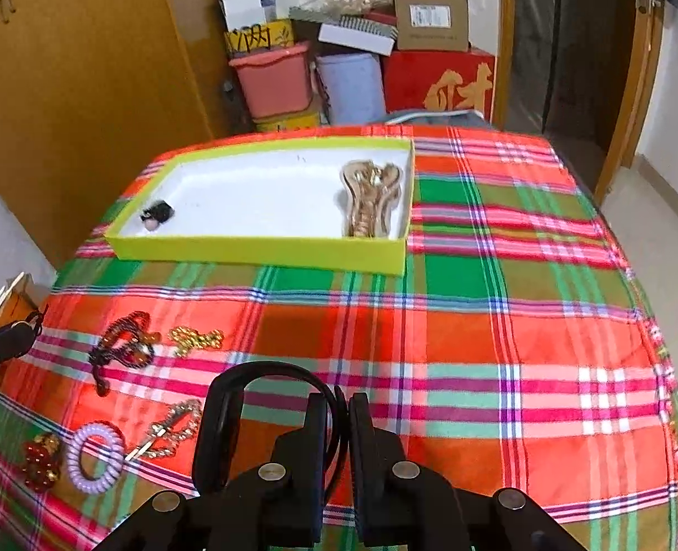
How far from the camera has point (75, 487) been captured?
0.15 meters

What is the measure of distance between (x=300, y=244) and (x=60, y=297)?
10.81 inches

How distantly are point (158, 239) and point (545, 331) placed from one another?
303 mm

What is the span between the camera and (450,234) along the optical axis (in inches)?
10.38

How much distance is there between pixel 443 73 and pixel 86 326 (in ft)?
3.82

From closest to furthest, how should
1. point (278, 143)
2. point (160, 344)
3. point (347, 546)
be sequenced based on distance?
1. point (347, 546)
2. point (160, 344)
3. point (278, 143)

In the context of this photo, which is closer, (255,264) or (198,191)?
(255,264)

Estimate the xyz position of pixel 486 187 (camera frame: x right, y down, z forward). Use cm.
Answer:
(14.3, -8.9, 30.5)

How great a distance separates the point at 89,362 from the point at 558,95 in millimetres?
2017

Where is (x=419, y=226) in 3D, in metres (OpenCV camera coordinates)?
(0.065, -0.041, 0.274)

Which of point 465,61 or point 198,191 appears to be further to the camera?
point 465,61

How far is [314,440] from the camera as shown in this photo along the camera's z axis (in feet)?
0.29

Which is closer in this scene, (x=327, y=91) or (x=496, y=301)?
(x=496, y=301)

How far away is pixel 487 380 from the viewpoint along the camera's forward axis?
17.8 centimetres

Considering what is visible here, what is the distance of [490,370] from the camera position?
18.2 centimetres

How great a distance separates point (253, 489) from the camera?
6.5cm

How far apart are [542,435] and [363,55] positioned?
1017 millimetres

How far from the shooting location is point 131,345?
221 millimetres

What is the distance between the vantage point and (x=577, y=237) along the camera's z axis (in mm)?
249

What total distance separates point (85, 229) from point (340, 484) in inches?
44.03

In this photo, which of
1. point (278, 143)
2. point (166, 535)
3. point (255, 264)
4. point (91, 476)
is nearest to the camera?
point (166, 535)

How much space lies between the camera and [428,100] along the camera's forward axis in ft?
3.40

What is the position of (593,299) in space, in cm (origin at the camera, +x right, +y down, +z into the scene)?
(19.0, 1.1, 20.4)
